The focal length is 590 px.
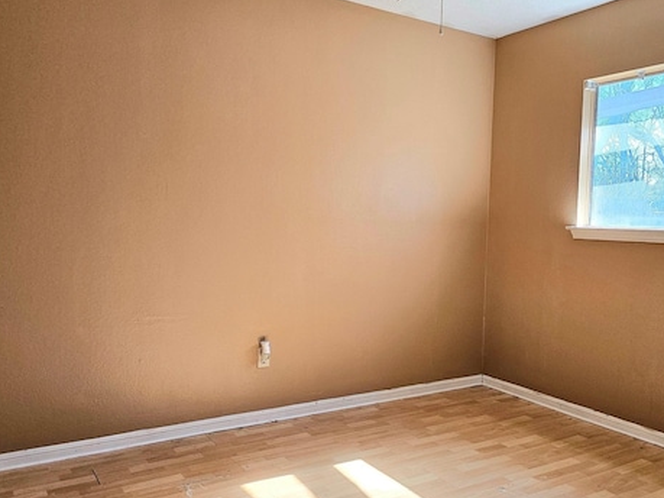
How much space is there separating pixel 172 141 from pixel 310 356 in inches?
54.8

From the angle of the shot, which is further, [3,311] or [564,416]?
[564,416]

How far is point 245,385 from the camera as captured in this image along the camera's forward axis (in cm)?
320

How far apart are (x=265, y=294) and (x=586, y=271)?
1853 mm

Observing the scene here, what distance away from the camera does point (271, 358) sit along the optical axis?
10.7ft

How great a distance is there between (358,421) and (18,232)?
192 centimetres

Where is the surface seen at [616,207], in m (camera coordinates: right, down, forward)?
(1.62, -0.23, 3.23)

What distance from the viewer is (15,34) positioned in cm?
260

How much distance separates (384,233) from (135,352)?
5.10 ft

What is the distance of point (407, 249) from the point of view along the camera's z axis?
12.1 ft

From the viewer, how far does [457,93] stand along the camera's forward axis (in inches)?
151

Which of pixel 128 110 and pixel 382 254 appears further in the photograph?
pixel 382 254

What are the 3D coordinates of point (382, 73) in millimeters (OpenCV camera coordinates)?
(309, -1058, 3527)

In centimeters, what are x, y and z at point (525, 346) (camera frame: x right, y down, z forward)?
(126, 63, 372)

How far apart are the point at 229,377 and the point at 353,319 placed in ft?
2.64

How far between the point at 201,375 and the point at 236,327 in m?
0.30

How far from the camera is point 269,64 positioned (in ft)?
10.4

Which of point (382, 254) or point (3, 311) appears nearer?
point (3, 311)

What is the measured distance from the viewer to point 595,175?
3340mm

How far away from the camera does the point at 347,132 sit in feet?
11.3

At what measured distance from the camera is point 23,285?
8.76 feet
